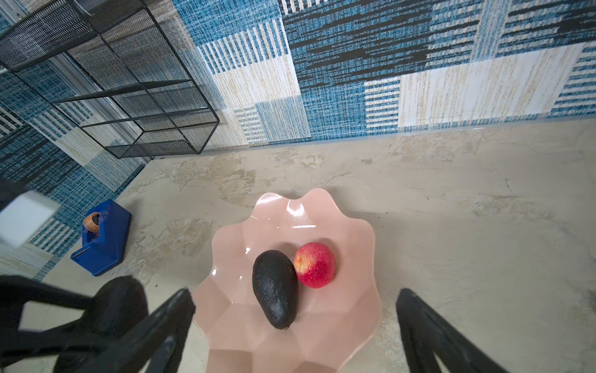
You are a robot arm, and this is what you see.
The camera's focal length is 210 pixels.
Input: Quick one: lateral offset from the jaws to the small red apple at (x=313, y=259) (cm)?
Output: right: 2.4 cm
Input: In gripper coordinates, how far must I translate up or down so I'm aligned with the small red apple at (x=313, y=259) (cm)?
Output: down: 12.6 cm
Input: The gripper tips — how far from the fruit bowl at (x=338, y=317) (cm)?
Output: 20.1 cm
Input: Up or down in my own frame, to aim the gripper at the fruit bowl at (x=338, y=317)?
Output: down
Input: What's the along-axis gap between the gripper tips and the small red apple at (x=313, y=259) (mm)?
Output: 152 mm
